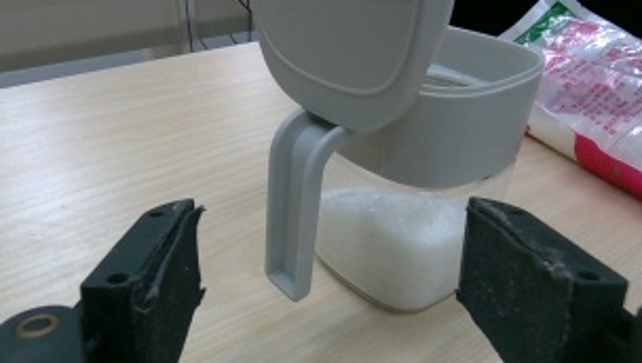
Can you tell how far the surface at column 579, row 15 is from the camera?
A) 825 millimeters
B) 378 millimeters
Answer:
B
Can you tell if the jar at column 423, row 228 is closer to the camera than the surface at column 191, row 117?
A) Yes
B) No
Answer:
A
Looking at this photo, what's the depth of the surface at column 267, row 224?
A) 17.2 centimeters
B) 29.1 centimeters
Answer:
A
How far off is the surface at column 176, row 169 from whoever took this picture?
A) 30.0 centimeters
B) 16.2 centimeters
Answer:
A
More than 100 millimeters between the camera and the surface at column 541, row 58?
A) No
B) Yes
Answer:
B
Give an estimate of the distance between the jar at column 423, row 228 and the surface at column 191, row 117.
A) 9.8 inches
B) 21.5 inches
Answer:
A
